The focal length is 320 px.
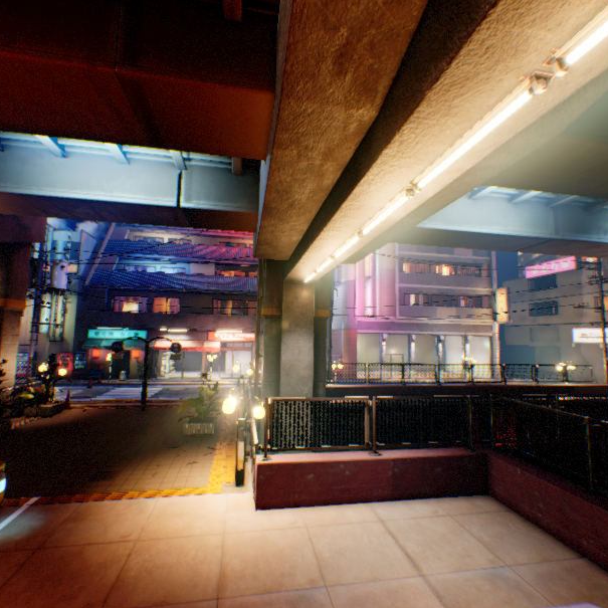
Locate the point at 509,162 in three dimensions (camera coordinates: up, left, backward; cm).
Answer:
(258, -372, -592)

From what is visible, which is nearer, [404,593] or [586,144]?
[404,593]

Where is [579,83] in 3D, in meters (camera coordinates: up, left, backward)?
(2.23, -2.79, -3.31)

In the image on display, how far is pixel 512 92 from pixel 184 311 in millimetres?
27143

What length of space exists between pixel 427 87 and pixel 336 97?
142cm

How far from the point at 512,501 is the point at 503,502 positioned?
0.25m

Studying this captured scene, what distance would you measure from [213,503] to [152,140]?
25.7 feet

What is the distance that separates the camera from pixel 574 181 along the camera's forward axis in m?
8.30

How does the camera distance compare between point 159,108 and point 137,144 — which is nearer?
point 159,108

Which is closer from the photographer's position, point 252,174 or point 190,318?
point 252,174

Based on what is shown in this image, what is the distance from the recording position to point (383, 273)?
30677mm

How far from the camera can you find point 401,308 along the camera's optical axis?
100ft

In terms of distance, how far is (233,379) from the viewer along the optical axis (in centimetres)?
2725

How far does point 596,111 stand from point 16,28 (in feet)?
34.8

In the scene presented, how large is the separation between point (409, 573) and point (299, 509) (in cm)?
244

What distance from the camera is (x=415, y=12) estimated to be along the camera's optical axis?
11.6ft

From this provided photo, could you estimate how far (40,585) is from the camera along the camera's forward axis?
449 cm

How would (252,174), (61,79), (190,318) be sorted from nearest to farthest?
(61,79) → (252,174) → (190,318)

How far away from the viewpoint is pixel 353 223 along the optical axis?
741 cm

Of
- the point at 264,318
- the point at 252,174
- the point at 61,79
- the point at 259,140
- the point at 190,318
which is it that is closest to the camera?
the point at 61,79

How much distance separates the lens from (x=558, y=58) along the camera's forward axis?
3.01 metres

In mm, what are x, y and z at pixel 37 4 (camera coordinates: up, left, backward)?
(4614, 4107, -4885)

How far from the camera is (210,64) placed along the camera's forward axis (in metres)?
5.32
